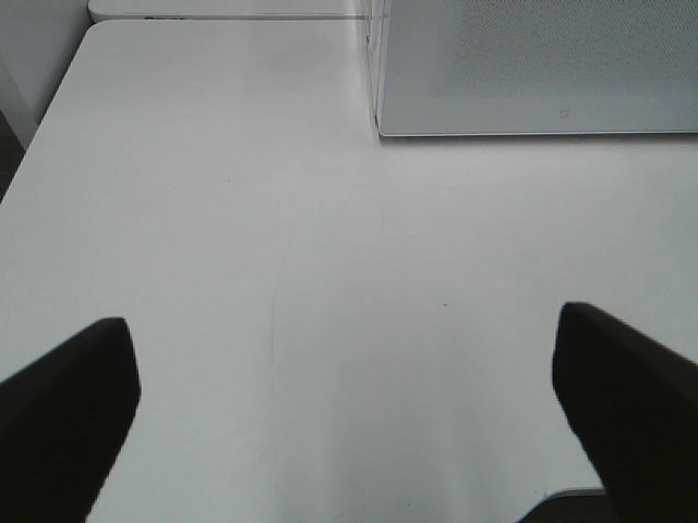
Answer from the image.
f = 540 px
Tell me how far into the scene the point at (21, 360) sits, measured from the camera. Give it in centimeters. roughly 37.2cm
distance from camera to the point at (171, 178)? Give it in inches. roughly 19.5in
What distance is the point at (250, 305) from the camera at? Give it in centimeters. roughly 40.6cm
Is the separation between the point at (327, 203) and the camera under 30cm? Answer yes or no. no
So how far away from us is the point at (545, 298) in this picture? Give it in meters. roughly 0.415m
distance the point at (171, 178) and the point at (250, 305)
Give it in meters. roughly 0.165m
